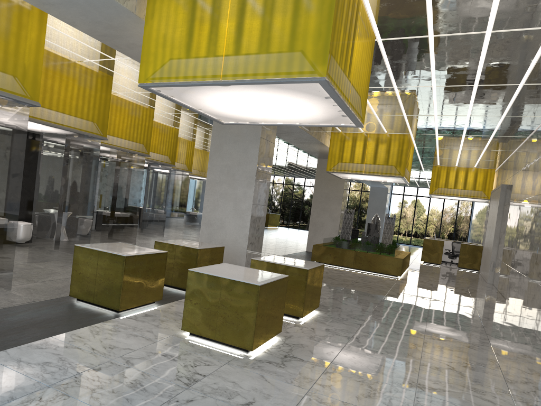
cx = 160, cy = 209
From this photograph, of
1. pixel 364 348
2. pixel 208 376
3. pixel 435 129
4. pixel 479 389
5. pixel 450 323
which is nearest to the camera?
pixel 208 376

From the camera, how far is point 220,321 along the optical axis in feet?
24.0

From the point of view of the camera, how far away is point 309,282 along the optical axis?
9762 mm

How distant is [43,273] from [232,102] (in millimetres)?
6468

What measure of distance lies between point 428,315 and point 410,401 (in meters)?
6.82

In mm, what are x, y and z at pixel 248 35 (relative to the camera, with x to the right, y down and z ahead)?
(1280, -2540, 6579)

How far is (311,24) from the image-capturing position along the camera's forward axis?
240 inches

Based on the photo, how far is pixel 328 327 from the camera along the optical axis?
9423mm

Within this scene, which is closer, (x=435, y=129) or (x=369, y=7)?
(x=369, y=7)

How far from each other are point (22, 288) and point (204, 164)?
85.1ft

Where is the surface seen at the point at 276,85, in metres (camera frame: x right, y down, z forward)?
(1.70, -1.82, 6.63)

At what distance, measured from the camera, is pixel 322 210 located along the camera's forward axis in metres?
25.7

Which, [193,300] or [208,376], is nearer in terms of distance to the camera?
[208,376]

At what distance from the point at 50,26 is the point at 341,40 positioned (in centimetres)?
680

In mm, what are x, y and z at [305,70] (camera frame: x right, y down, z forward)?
(1967, -1899, 6129)

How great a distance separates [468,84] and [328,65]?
291 inches

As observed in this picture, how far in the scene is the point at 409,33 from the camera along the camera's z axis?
846cm

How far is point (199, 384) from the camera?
228 inches

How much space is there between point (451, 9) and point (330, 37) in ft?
9.81

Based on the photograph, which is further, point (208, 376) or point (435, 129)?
point (435, 129)

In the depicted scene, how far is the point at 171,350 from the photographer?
6.95 metres

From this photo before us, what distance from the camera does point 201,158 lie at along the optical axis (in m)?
33.8

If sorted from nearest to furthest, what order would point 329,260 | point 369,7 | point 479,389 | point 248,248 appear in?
point 479,389 → point 369,7 → point 248,248 → point 329,260
